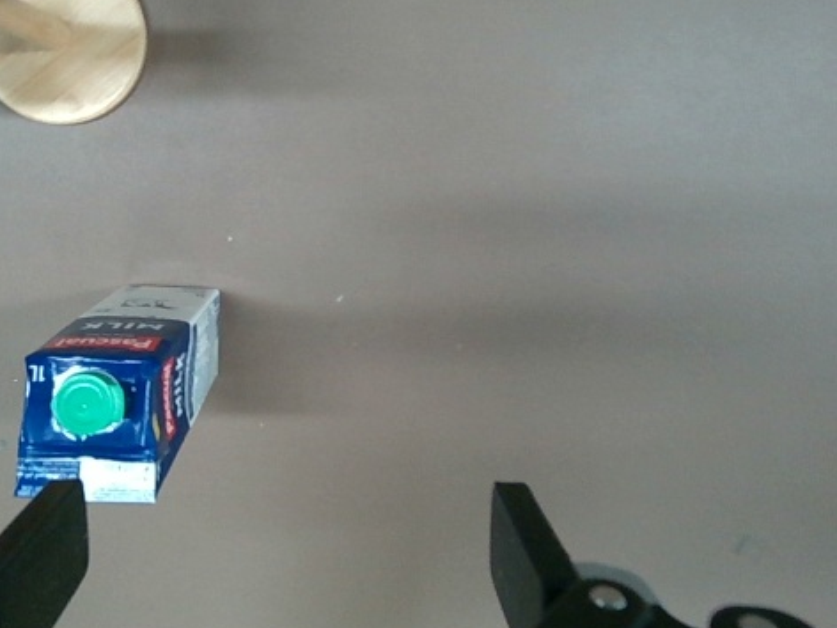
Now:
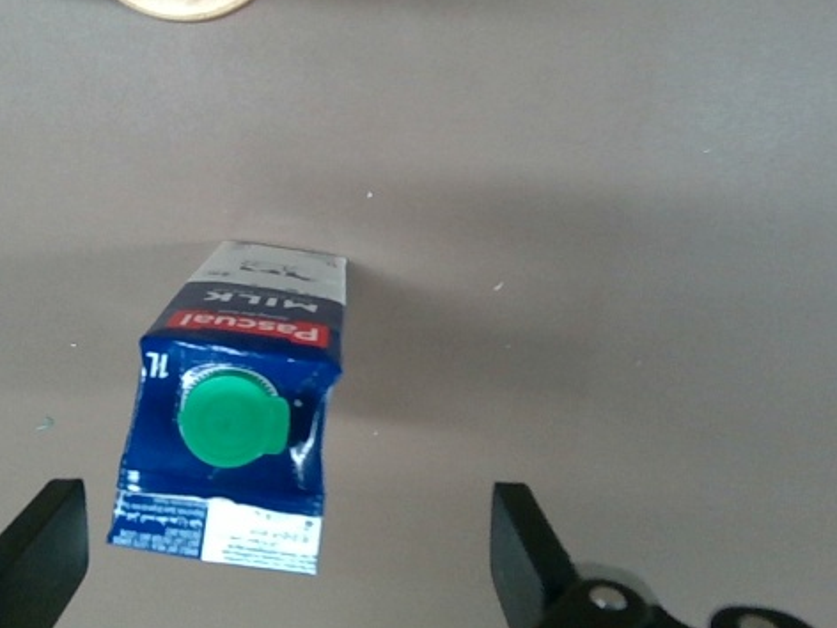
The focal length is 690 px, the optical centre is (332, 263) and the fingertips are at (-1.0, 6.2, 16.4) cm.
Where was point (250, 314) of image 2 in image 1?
[107, 335]
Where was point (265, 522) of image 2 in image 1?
[118, 470]
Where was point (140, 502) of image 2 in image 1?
[34, 466]
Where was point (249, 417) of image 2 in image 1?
[98, 401]
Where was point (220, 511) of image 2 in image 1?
[87, 466]
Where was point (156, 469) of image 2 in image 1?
[42, 442]
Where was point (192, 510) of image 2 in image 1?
[69, 467]
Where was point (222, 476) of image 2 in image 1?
[85, 442]
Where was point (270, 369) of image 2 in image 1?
[113, 369]
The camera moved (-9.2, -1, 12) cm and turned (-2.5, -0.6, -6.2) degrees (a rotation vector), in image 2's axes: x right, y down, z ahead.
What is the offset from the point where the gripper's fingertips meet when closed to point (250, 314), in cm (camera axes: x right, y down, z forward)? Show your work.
In image 1: (107, 335)
Lens distortion: small
Corrected for the turn = (107, 335) rotated by (2.5, 0.6, 6.2) degrees = (111, 280)
Disparity in x = 111 - 250 = -139 px
Pixels from centre = 111 - 332 = -221 px
Depth = (focal length · move right - pixels from centre · move ahead) / disparity = (690 · (-9.2) - (-221) · 12) / (-139) = (-6348 - (-2652)) / (-139) = -3696 / (-139) = 26.6 cm
Right of the camera = (x - centre x) · depth / focal length = (250 - 332) · 26.6 / 690 = -3.2 cm
Down from the camera = (y - centre y) · depth / focal length = (314 - 263) · 26.6 / 690 = 2.0 cm
From the fingertips = (right, down, depth) - fingertips = (-3.2, 2.0, 26.6) - (-1.0, 6.2, 16.4) = (-2.2, -4.2, 10.2) cm
Between the fingers? no
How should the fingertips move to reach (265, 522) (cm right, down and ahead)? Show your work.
In image 1: (118, 470)
Lens distortion: small
Corrected for the turn = (118, 470) rotated by (2.5, 0.6, 6.2) degrees = (109, 414)
Disparity in x = 109 - 265 = -156 px
Pixels from centre = 109 - 332 = -223 px
Depth = (focal length · move right - pixels from centre · move ahead) / disparity = (690 · (-9.2) - (-223) · 12) / (-156) = (-6348 - (-2676)) / (-156) = -3672 / (-156) = 23.5 cm
Right of the camera = (x - centre x) · depth / focal length = (265 - 332) · 23.5 / 690 = -2.3 cm
Down from the camera = (y - centre y) · depth / focal length = (522 - 263) · 23.5 / 690 = 8.8 cm
From the fingertips = (right, down, depth) - fingertips = (-2.3, 8.8, 23.5) - (-1.0, 6.2, 16.4) = (-1.3, 2.6, 7.1) cm
Between the fingers? no
